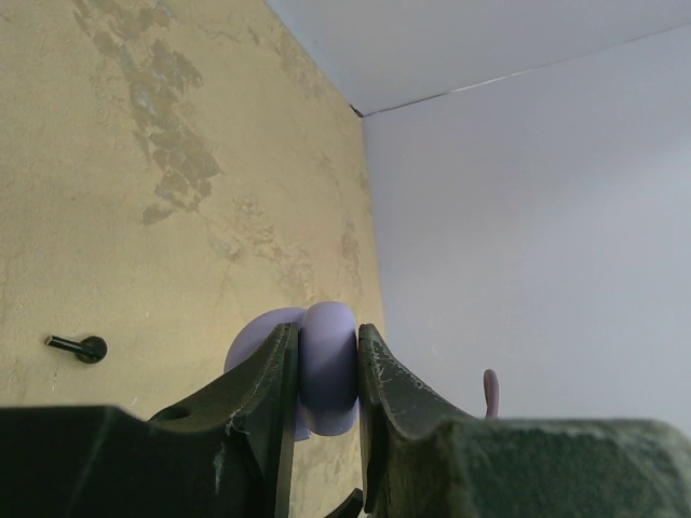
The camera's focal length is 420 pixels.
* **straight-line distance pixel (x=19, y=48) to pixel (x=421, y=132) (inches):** 29.1
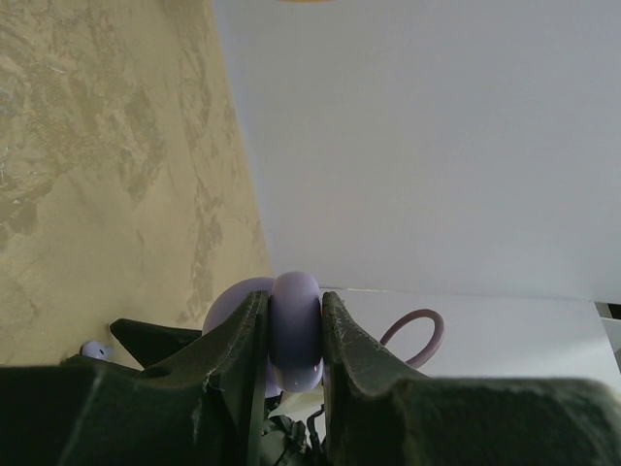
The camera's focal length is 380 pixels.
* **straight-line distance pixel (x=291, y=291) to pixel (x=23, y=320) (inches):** 6.7
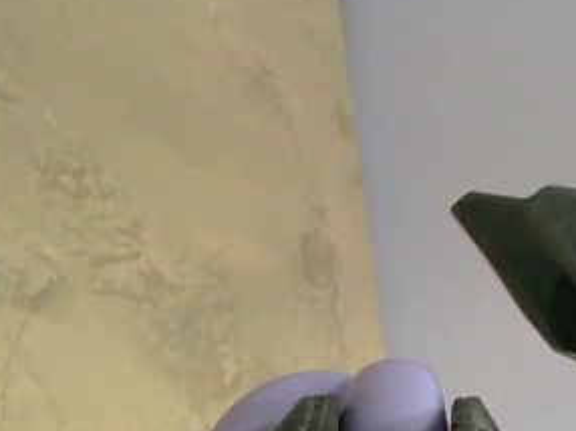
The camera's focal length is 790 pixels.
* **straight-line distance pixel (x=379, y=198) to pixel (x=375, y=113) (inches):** 3.6
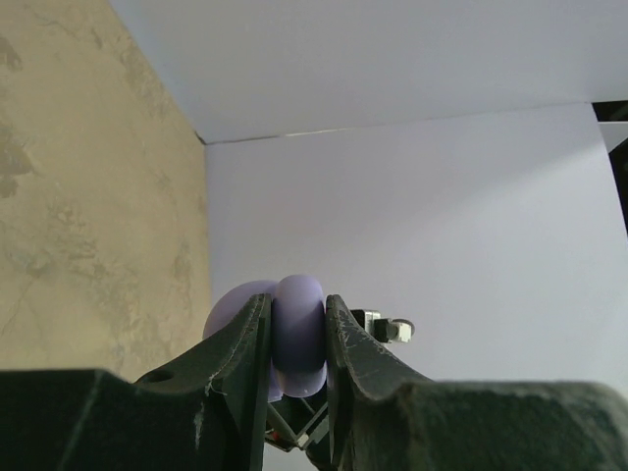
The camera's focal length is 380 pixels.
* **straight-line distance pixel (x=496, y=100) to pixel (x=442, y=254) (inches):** 14.4
